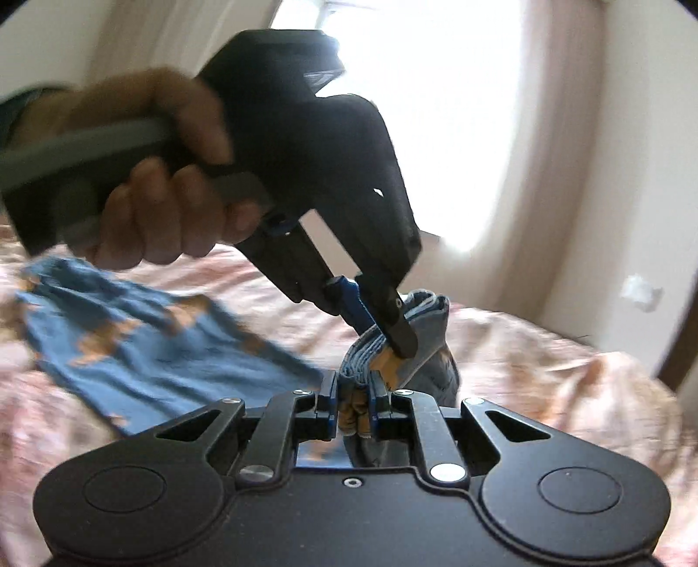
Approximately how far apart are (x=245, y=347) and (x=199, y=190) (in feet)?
0.820

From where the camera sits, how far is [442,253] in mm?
1696

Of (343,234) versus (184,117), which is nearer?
(184,117)

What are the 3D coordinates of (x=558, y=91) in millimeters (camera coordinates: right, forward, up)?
(1144, 1280, 1125)

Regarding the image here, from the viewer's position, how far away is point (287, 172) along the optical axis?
0.118 meters

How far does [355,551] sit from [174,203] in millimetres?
115

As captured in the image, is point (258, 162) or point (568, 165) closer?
point (258, 162)

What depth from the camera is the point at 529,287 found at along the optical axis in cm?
161.0

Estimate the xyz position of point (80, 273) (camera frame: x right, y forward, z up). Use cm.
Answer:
(-36.7, 32.3, 2.7)

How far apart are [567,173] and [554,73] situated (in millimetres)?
604

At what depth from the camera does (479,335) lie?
17.96 inches

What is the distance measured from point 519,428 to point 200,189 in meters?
0.127

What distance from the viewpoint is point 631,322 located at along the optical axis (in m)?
0.893

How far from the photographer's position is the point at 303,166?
0.116m

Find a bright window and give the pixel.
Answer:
(415,109)

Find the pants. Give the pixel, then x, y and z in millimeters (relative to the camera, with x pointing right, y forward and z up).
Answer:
[153,349], at (-203, 283, -57)

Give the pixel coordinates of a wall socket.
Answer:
[641,292]

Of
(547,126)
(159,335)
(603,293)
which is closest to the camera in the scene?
(159,335)

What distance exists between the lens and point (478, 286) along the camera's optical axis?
1.664 metres

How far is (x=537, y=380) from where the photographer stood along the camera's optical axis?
1.298 feet
